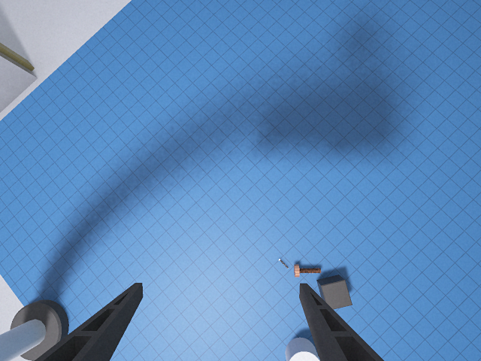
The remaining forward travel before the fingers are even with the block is 0.213 m.
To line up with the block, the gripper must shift right.
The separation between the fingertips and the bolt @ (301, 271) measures 0.292 m.
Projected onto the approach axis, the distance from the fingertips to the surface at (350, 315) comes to 0.234 m.
